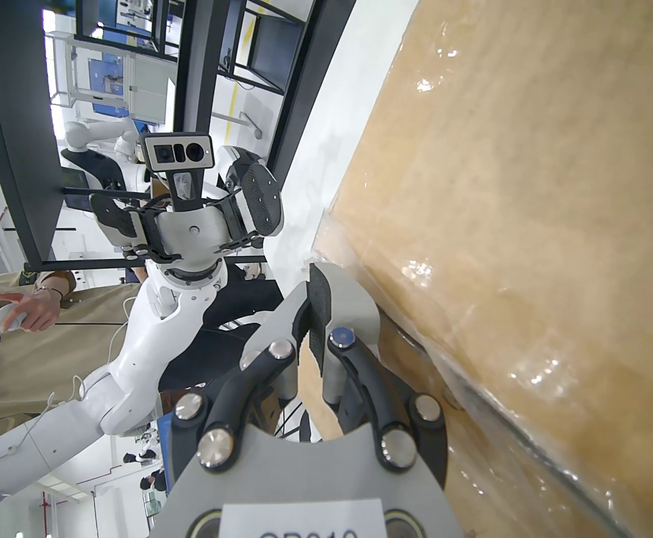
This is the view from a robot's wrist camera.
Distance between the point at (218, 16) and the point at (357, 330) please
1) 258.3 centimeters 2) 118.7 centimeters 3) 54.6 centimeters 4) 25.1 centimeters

3

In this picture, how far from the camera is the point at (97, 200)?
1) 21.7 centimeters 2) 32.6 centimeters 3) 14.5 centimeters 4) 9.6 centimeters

3

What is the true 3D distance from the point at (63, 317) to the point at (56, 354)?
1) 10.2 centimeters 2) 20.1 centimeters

1

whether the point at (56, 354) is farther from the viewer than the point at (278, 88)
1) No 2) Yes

1

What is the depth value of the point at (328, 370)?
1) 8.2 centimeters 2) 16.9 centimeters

1

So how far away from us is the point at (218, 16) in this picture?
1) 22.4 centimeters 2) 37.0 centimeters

2

